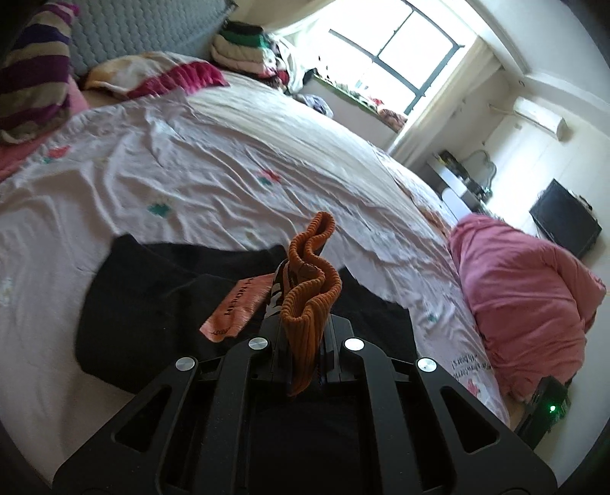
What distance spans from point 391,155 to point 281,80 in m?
1.681

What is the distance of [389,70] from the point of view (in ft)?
8.282

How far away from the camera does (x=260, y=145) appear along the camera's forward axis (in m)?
0.585

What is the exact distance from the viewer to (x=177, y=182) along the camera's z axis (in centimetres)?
35.2

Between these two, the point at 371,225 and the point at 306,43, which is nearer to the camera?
the point at 371,225

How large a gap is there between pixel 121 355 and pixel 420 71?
13.058 ft

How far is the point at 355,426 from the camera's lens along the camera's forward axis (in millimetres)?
213

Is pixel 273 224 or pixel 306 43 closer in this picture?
pixel 273 224

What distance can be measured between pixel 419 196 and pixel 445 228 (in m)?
0.279

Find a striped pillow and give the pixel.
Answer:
(31,88)

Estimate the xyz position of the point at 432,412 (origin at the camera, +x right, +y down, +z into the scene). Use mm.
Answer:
(34, 45, 43)

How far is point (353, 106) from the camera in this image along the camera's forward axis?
7.951 feet

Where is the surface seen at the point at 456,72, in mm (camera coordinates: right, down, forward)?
(1850, -2077, 1827)

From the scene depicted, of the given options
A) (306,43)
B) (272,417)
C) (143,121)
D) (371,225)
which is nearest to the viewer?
(272,417)

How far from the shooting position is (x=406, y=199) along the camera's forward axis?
1.035 meters

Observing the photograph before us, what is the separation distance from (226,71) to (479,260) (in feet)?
5.901

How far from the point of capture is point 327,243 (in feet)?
1.525

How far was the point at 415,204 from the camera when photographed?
3.492 feet
